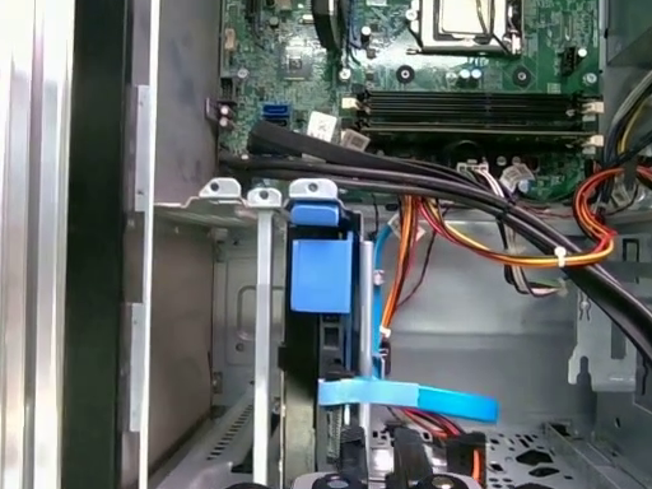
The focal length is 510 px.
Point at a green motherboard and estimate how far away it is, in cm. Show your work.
Position in the image: (276, 64)
Opposite edges: (222, 43), (600, 43)
Size in pixels = 600 - 222 = 378 px
Physical size ≈ 24.4 cm
Depth = focal length · physical size / size in pixels = 510 · 24.4 / 378 = 32.9 cm
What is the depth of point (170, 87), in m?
0.247
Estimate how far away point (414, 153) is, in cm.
30.9
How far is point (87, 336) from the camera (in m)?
0.167
